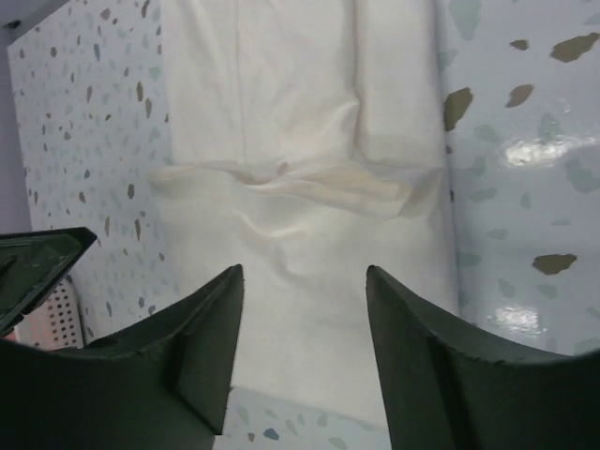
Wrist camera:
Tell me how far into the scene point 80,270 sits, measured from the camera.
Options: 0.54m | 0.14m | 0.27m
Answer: 0.54m
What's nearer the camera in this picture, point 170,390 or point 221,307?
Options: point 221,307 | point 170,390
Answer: point 170,390
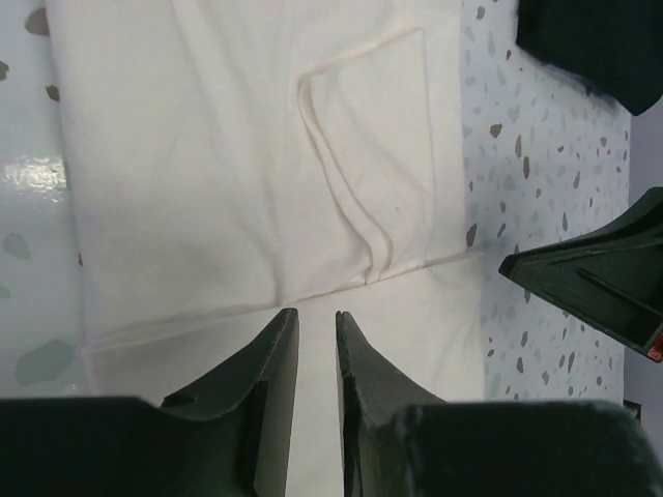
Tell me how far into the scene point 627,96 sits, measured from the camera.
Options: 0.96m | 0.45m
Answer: 0.45m
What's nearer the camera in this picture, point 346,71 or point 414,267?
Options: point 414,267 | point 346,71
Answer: point 346,71
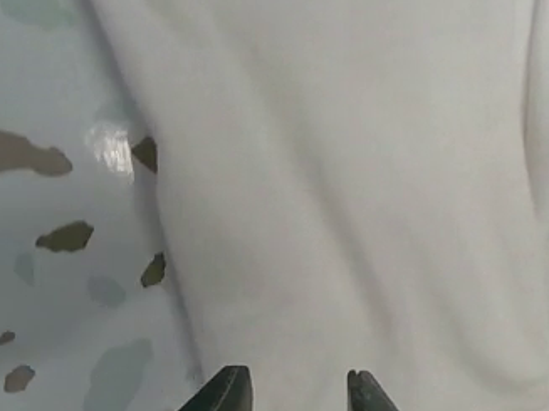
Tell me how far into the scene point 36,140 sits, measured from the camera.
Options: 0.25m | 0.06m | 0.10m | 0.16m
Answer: 0.16m
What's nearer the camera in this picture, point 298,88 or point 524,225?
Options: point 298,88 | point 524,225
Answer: point 298,88
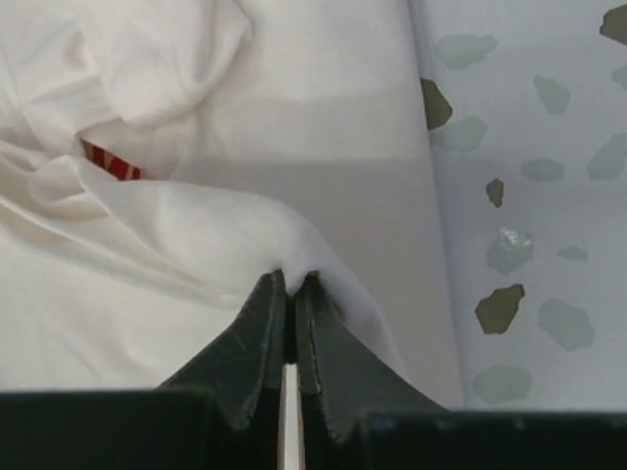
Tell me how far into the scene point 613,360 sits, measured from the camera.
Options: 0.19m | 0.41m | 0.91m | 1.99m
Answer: 0.19m
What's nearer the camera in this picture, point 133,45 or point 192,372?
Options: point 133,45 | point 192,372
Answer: point 192,372
